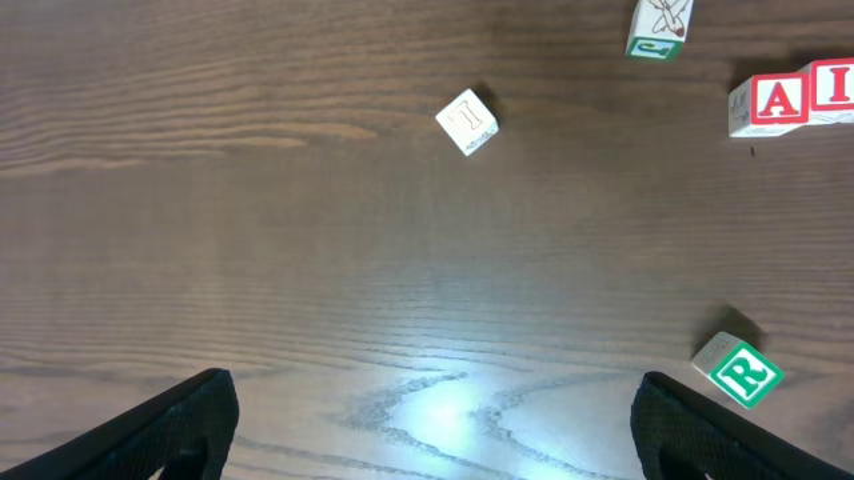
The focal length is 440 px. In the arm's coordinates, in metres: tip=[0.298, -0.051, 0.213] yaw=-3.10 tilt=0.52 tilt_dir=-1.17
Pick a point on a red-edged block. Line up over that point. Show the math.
Red-edged block: at (781, 88)
Spot straight below the gripper: (490, 296)
Offset right in the image ≈ 0.168 m
Offset up in the image ≈ 0.128 m
Image right, in the arm's axes = (cos(yaw), sin(yaw)) = (cos(-3.10), sin(-3.10)) = (-0.999, -0.042)
Image up, in the arm's axes = (-sin(yaw), cos(yaw)) = (0.042, -0.999)
Move = offset right × image right + offset up × image up = 0.168 × (-0.999, -0.042) + 0.128 × (0.042, -0.999) = (-0.162, -0.135) m
Goal = tip + move = (0.298, -0.051) + (-0.162, -0.135) = (0.136, -0.186) m
Distance to move = √((-0.162)² + (-0.135)²) = 0.211 m
Lined up before the move (within 0.02 m)? 0.211 ≥ 0.02, so no
